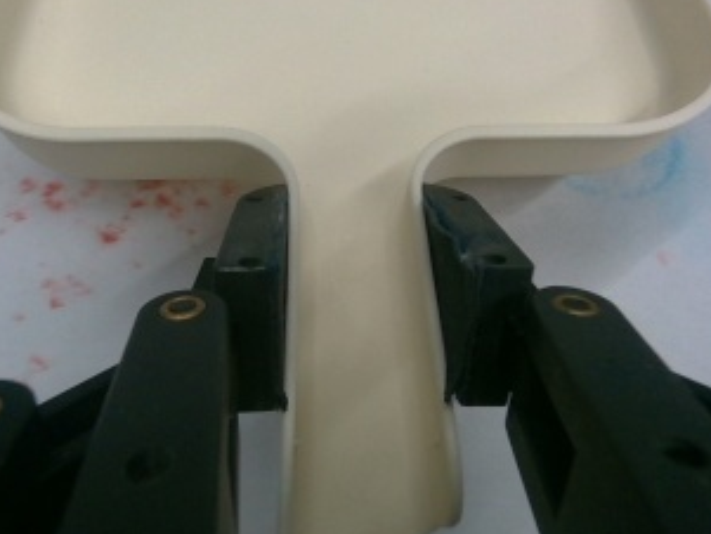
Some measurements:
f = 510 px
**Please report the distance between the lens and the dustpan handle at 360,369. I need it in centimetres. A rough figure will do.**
I'd say 10 centimetres.

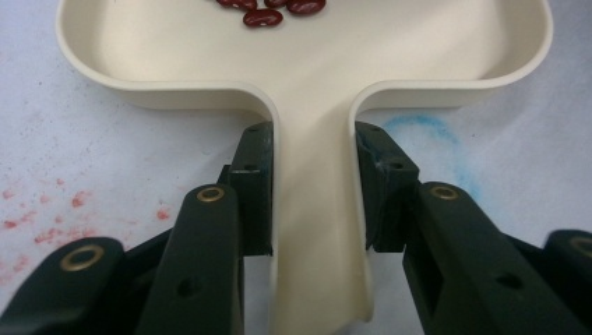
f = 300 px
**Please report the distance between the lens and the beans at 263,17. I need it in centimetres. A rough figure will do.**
I'd say 12 centimetres.

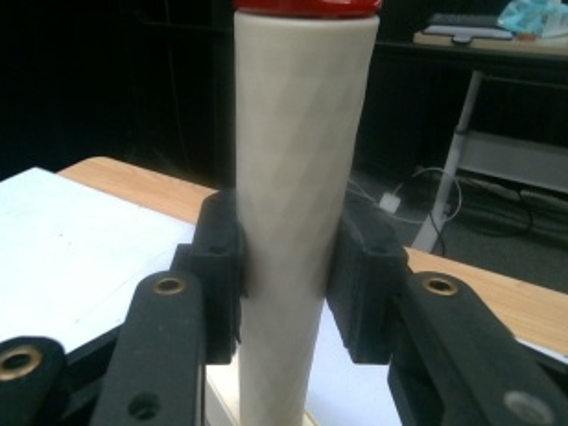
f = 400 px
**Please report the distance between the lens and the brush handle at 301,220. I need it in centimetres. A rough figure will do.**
I'd say 8 centimetres.

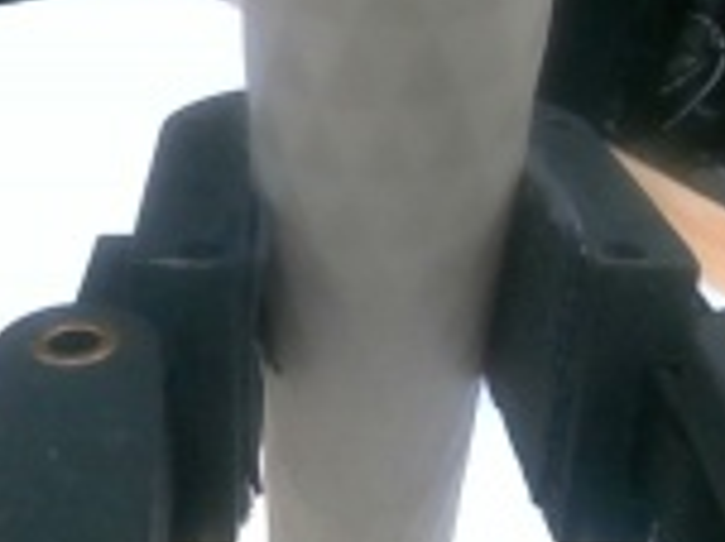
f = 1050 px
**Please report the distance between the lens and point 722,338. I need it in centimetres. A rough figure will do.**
I'd say 7 centimetres.

